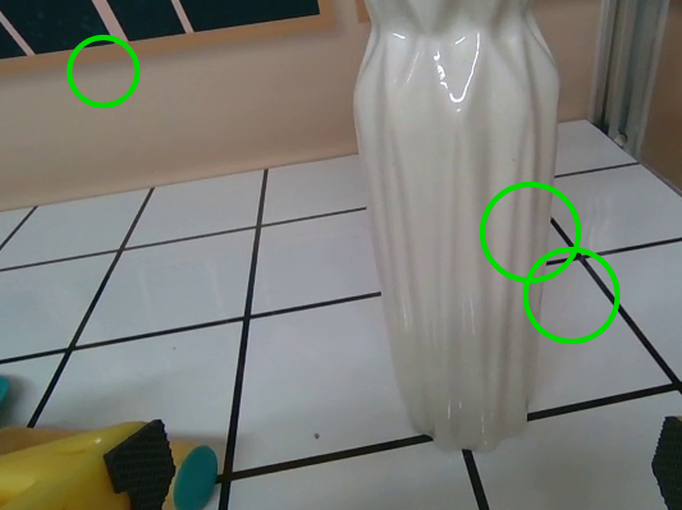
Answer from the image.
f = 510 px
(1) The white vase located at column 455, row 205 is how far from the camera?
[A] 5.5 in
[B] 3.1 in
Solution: A
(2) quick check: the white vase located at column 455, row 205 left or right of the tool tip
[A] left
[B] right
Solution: B
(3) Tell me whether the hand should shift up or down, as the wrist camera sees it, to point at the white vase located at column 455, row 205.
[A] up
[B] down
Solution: A
